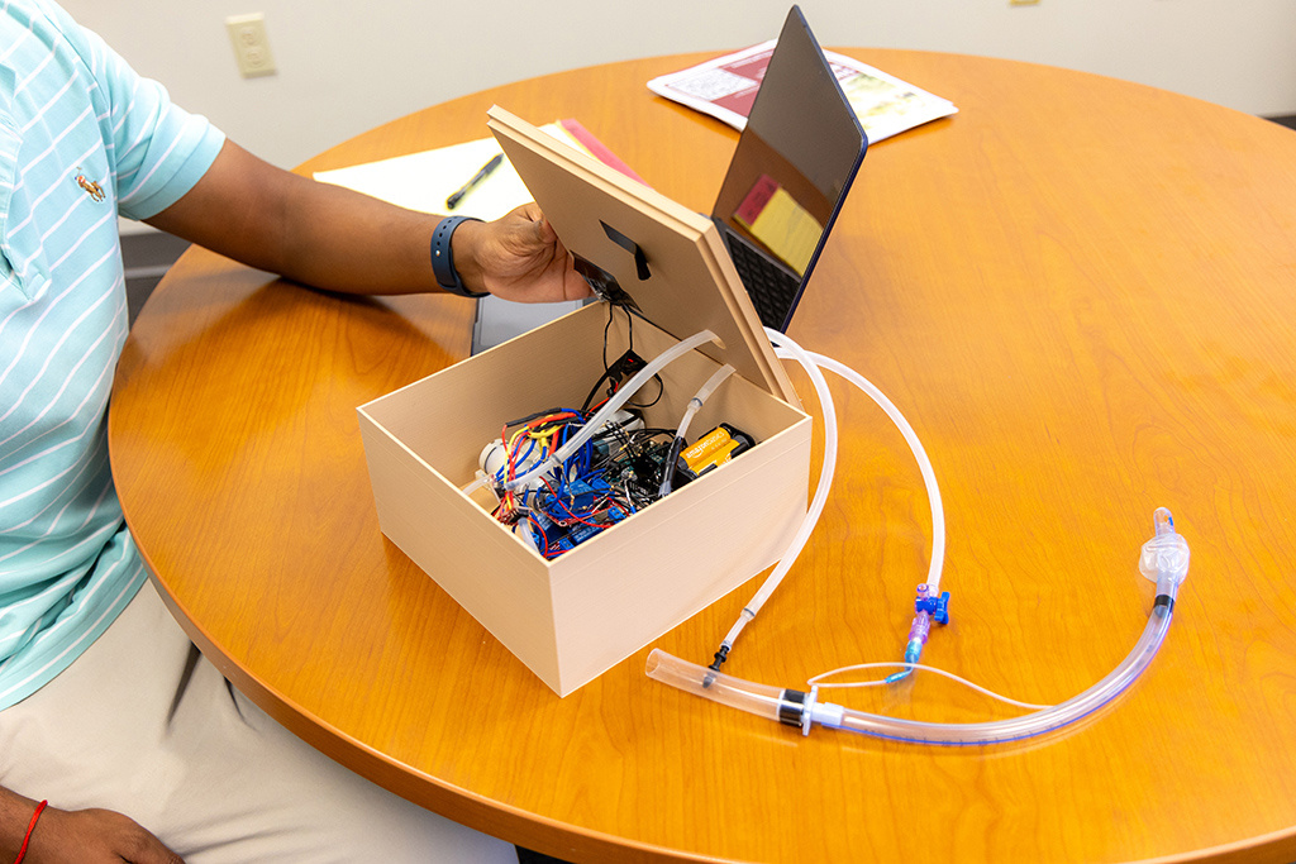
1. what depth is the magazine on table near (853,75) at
119.8 cm
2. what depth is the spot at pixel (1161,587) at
65.1 cm
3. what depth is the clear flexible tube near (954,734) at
59.4 cm
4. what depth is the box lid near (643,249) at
65.5 cm
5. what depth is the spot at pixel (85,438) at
81.6 cm
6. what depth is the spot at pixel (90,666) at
78.3 cm
